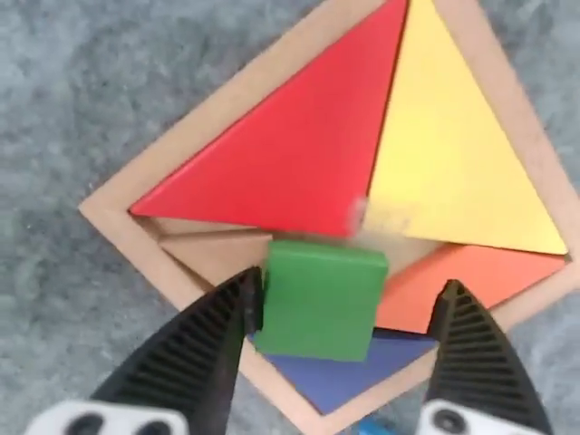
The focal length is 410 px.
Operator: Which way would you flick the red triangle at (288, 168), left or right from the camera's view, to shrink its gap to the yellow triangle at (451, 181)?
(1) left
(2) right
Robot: 2
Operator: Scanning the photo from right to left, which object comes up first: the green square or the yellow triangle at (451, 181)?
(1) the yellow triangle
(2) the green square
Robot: 1
